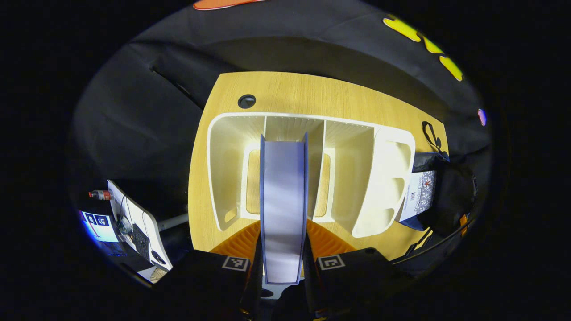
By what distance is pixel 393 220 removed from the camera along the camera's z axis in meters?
0.20

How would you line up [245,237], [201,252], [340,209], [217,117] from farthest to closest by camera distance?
[340,209]
[217,117]
[245,237]
[201,252]

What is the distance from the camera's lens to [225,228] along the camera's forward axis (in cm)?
22.7

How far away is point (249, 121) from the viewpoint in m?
0.20

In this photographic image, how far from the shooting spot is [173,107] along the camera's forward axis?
1.337 feet

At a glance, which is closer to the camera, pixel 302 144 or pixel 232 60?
pixel 302 144

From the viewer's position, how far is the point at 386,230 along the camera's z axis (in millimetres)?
335

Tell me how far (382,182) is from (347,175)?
0.278 feet

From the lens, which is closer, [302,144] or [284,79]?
[302,144]

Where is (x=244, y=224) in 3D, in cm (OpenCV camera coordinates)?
(-10.7, 18.5, 33.0)

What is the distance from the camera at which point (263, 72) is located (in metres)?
0.38

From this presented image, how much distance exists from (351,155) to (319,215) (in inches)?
7.63

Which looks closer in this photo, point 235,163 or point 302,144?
point 302,144

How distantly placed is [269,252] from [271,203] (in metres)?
0.06

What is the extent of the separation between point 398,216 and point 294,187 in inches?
15.62

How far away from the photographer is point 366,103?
1.184 feet

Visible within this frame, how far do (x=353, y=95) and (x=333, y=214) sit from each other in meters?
0.41

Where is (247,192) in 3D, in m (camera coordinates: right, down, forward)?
(-0.092, 0.087, 0.336)

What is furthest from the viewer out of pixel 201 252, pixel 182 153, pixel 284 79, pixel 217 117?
pixel 182 153

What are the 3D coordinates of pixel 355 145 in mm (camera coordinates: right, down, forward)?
(127, -35, 229)

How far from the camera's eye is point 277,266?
106mm

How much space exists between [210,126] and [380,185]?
276mm

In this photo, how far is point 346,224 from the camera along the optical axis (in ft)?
0.75
